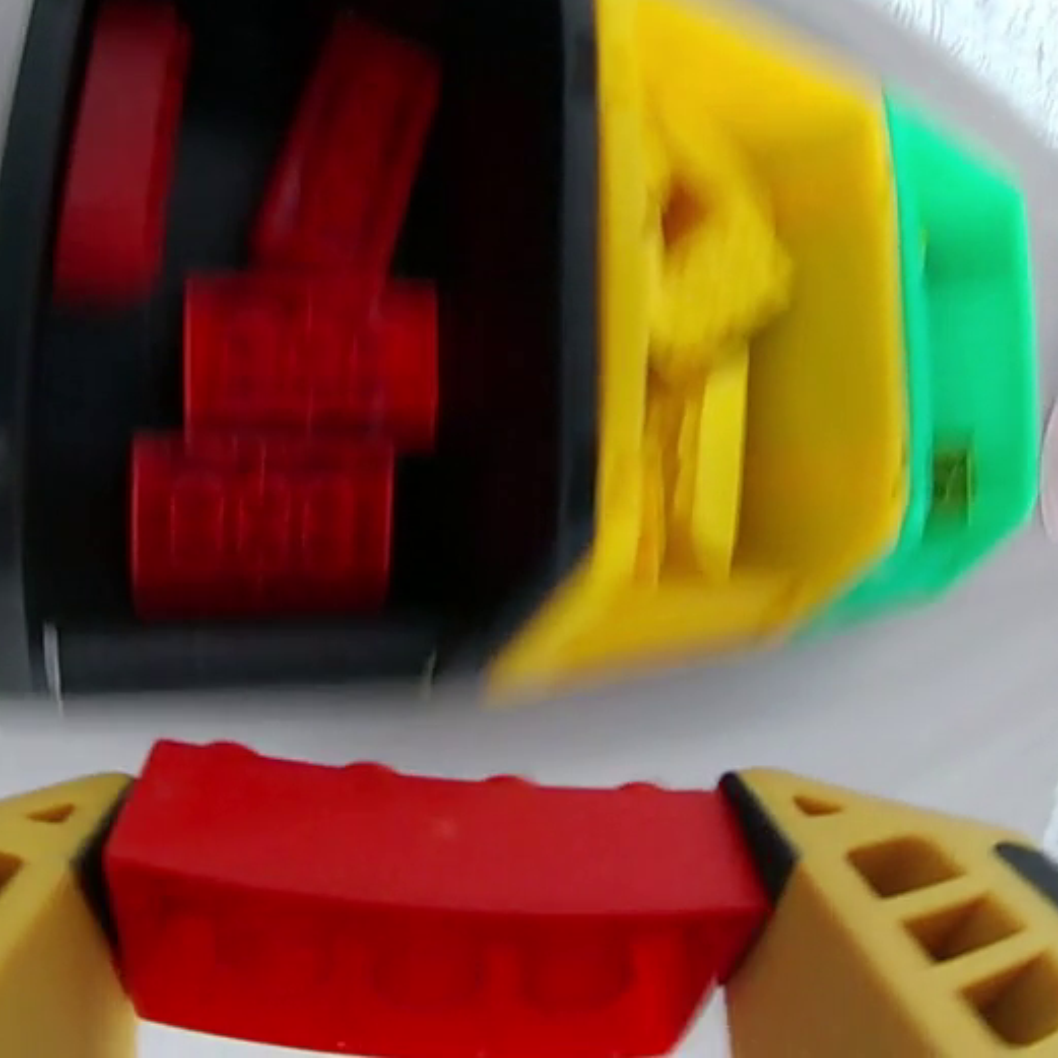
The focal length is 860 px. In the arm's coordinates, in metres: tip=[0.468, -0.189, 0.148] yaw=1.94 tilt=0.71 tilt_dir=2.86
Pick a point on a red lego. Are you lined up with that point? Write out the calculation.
Red lego: at (431, 943)
Where the gripper would land if lowered straight down: (424, 845)
Gap right in the picture: about -0.012 m
Gap up in the picture: about 0.000 m
Picture right, in the arm's axes = (cos(yaw), sin(yaw)) = (cos(1.94), sin(1.94)) = (-0.361, 0.933)
Picture up, in the arm's axes = (-sin(yaw), cos(yaw)) = (-0.933, -0.361)
Move = gap right * picture right + gap up * picture up = -0.012 * (-0.361, 0.933) + 0.000 * (-0.933, -0.361) = (0.004, -0.011) m
Goal = tip + move = (0.468, -0.189) + (0.004, -0.011) = (0.472, -0.200) m
Length of the move = sqrt(0.004^2 + (-0.011)^2) = 0.012 m
Lined up (within 0.02 m)? 0.012 < 0.02, so yes
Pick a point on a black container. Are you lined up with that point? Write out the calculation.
Black container: at (25, 433)
Where the gripper would land if lowered straight down: (424, 845)
Gap right in the picture: about -0.040 m
Gap up in the picture: about 0.050 m
Picture right, in the arm's axes = (cos(yaw), sin(yaw)) = (cos(1.94), sin(1.94)) = (-0.361, 0.933)
Picture up, in the arm's axes = (-sin(yaw), cos(yaw)) = (-0.933, -0.361)
Move = gap right * picture right + gap up * picture up = -0.040 * (-0.361, 0.933) + 0.050 * (-0.933, -0.361) = (-0.032, -0.055) m
Goal = tip + move = (0.468, -0.189) + (-0.032, -0.055) = (0.436, -0.244) m
Length of the move = sqrt((-0.032)^2 + (-0.055)^2) = 0.064 m
Lined up (within 0.02 m)? 0.064 >= 0.02, so no
